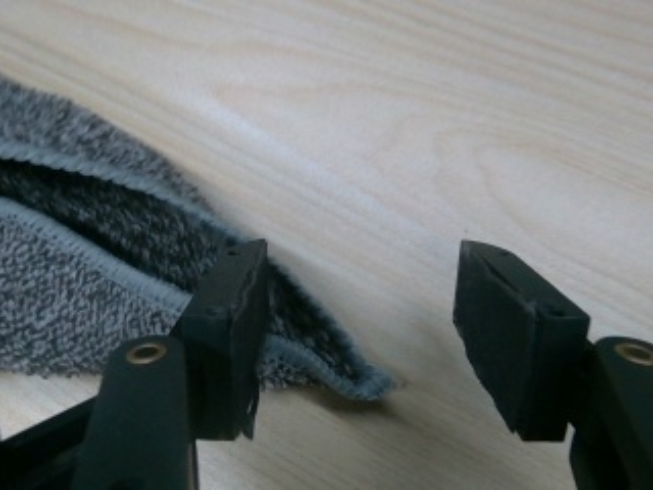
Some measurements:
proximity winner the spot at (411, 350) vs the table at (505, 123) ... the spot at (411, 350)
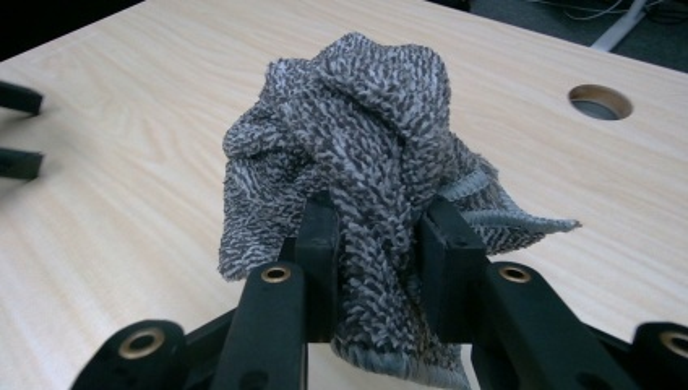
proximity winner the spot at (460, 312) vs the spot at (263, 30) ... the spot at (460, 312)
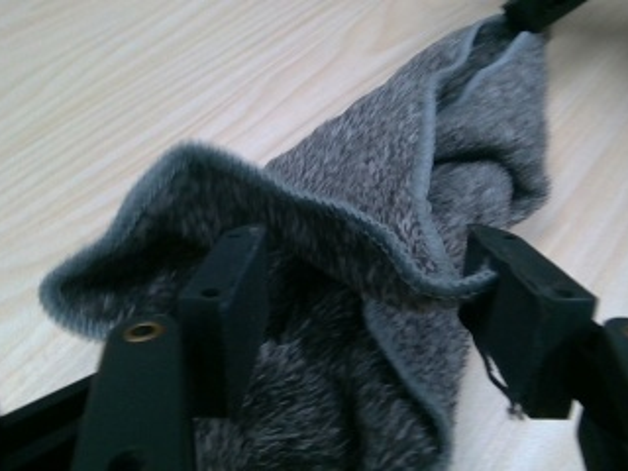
proximity winner the spot at (305, 391) vs the spot at (320, 22) ... the spot at (305, 391)
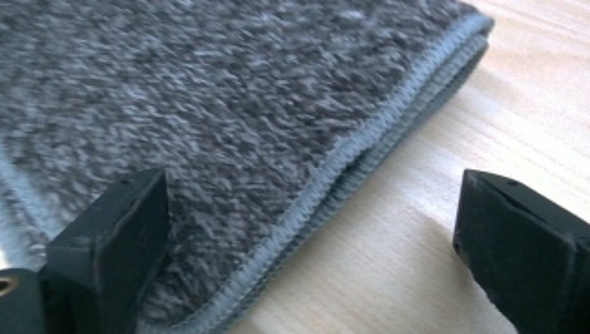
proximity winner the spot at (360, 86) vs the spot at (585, 11) ... the spot at (360, 86)
